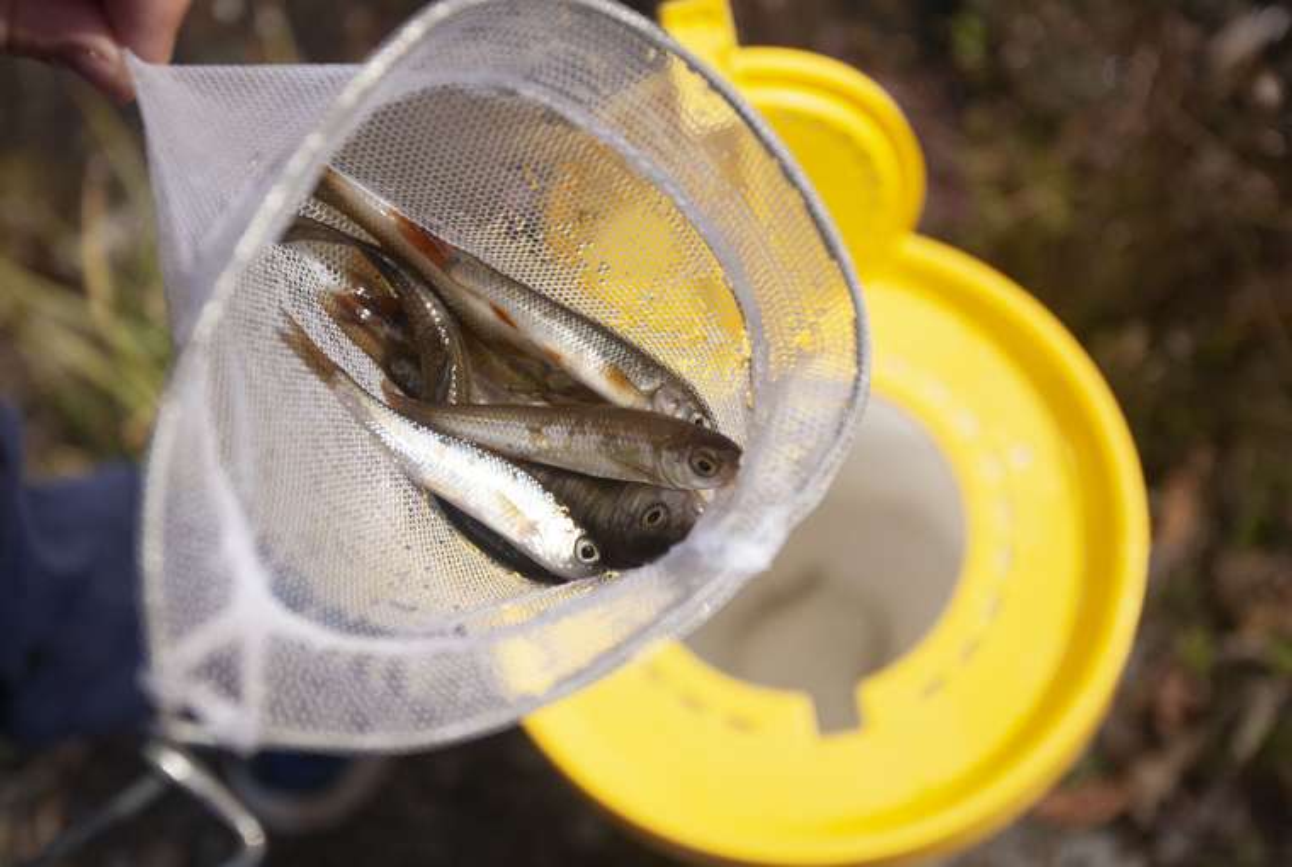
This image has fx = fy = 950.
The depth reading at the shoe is 609 mm.
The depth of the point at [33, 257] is 706 mm.
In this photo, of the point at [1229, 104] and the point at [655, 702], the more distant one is the point at [1229, 104].
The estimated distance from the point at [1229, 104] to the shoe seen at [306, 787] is 731 mm.
